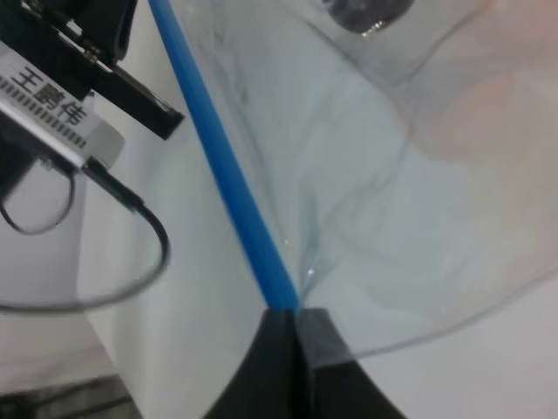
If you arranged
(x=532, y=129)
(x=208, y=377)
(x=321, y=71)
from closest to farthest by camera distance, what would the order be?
(x=532, y=129) → (x=321, y=71) → (x=208, y=377)

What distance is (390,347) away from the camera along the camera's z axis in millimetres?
313

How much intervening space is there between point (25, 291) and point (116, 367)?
1.020 feet

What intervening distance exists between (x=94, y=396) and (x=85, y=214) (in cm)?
153.4

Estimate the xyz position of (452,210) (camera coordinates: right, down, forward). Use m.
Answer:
(0.092, -0.001, 0.277)

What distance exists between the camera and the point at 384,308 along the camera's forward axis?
313 mm

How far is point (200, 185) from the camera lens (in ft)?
1.70

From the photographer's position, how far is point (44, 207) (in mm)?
878

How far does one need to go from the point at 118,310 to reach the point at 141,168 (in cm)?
20.6

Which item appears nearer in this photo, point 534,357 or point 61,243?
point 534,357

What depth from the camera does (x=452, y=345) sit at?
28.3 centimetres

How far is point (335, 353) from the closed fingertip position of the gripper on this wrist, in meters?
0.03

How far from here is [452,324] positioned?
28.1 centimetres

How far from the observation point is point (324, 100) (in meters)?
0.35

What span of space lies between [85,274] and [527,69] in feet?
2.49

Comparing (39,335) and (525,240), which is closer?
(525,240)

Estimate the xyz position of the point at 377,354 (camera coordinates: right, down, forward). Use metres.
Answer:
(0.062, 0.087, 0.323)

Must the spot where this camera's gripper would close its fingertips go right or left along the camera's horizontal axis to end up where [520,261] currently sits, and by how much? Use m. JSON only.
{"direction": "right", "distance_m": 0.111}

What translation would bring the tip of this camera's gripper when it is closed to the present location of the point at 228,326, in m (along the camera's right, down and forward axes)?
(-0.048, 0.072, 0.355)

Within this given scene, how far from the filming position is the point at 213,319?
1.639 feet

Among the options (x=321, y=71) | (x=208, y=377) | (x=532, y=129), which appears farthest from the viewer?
(x=208, y=377)

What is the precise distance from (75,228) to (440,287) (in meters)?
0.76

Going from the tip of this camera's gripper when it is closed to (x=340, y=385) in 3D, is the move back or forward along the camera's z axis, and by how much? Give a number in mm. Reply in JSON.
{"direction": "back", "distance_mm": 35}

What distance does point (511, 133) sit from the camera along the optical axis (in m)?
0.25

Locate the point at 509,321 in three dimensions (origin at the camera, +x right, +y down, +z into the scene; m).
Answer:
(0.112, 0.053, 0.256)

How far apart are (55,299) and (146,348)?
413 millimetres
